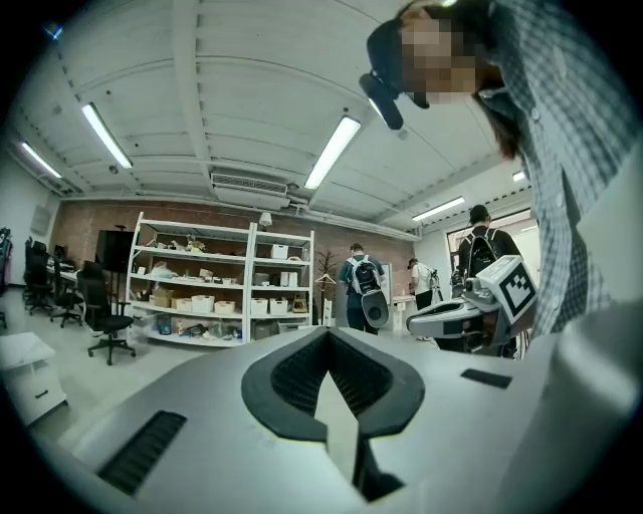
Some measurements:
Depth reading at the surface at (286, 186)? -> 7.0 feet
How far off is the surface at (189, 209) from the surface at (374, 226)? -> 13.1 feet
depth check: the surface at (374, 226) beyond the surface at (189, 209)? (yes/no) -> yes
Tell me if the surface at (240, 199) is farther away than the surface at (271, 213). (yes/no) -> no
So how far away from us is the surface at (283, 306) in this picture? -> 6.9 feet
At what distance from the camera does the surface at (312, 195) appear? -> 9.2 feet
